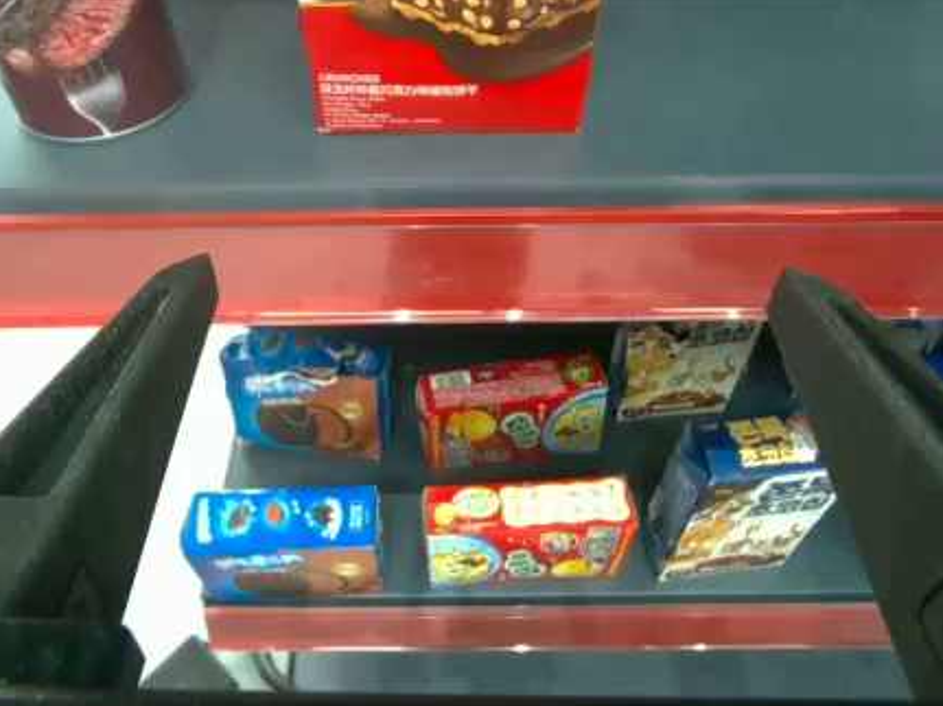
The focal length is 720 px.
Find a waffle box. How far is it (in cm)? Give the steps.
Location: (447, 9)
Edge pixels: (303, 29), (596, 29)
Span in pixels = 596 - 303 = 293 px
Physical span: about 9.6 cm
Depth = focal length * physical span / span in pixels = 720 * 9.6 / 293 = 23.6 cm
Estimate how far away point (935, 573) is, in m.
0.083
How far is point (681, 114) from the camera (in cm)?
26.3
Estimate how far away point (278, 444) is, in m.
0.599
